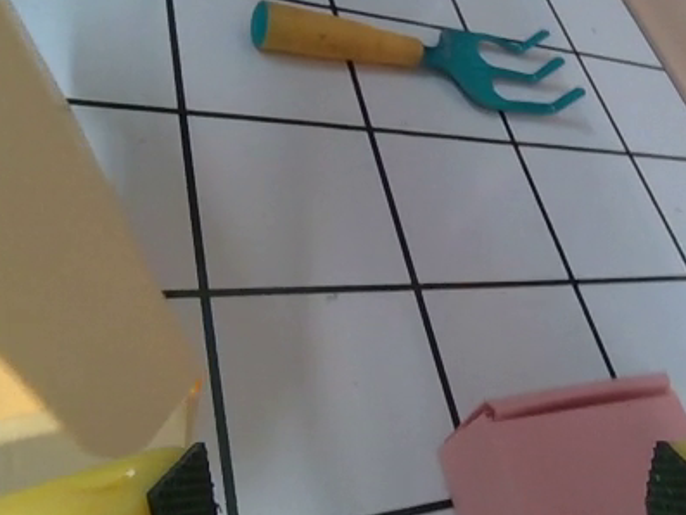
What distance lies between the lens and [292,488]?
259 mm

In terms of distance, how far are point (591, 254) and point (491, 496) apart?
0.186 meters

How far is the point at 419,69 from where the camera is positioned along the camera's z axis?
1.378ft

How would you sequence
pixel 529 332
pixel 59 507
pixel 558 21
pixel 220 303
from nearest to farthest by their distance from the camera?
pixel 59 507 → pixel 220 303 → pixel 529 332 → pixel 558 21

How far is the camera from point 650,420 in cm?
27.8

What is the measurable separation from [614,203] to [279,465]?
0.276 metres

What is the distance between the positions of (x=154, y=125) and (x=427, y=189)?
0.141m

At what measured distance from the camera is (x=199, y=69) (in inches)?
14.03

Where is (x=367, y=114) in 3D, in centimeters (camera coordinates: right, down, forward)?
(1.4, -8.0, 38.2)

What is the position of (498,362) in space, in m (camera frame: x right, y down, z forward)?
(0.074, 0.050, 0.321)

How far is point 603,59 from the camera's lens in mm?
513

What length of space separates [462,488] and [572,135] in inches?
10.54

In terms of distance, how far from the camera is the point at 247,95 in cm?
35.8

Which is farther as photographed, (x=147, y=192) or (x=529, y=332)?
(x=529, y=332)

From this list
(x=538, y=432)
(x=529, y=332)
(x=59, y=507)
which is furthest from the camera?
(x=529, y=332)

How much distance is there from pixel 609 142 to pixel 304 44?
222 millimetres

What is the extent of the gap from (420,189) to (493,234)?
46 mm

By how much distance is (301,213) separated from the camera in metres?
0.329

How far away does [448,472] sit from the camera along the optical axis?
10.93 inches

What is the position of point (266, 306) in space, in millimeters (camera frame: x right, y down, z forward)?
(-32, 21, 296)

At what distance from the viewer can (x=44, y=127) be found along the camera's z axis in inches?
4.57

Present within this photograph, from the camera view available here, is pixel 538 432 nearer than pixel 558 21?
Yes

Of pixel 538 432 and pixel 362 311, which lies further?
pixel 362 311
